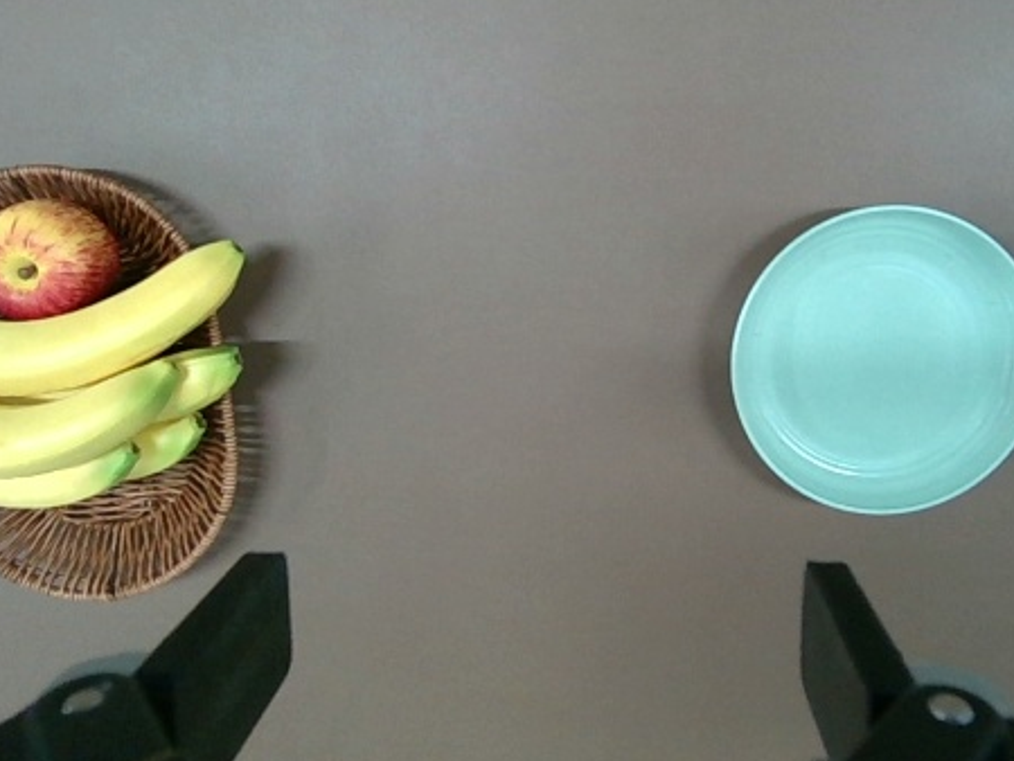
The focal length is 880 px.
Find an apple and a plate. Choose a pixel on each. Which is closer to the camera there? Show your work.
Apple: pixel (37, 255), depth ≈ 48.7 cm
Plate: pixel (888, 356), depth ≈ 56.5 cm
Compare the depths: 48.7 < 56.5
Answer: apple
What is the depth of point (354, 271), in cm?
56.0
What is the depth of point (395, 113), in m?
0.55
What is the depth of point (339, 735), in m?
0.60
